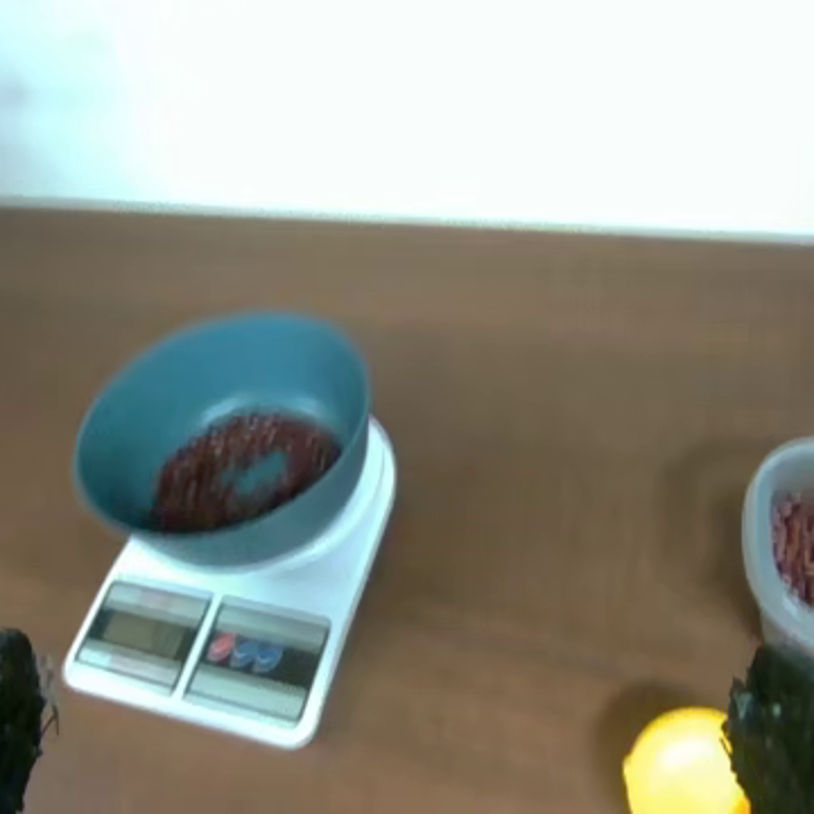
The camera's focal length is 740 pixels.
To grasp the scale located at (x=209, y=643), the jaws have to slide left.
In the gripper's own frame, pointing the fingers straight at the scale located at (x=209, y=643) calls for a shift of 105 mm to the left and 217 mm down.
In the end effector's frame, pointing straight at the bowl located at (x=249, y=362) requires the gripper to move down.
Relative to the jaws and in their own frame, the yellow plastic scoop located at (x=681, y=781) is 125 mm to the right, 213 mm down and 152 mm forward.
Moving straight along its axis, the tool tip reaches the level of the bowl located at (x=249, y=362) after 377 mm.
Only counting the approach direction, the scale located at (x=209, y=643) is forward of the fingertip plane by 242 mm.
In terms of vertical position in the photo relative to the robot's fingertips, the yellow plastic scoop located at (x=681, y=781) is further down.
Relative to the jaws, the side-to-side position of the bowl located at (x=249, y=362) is 98 mm to the left.
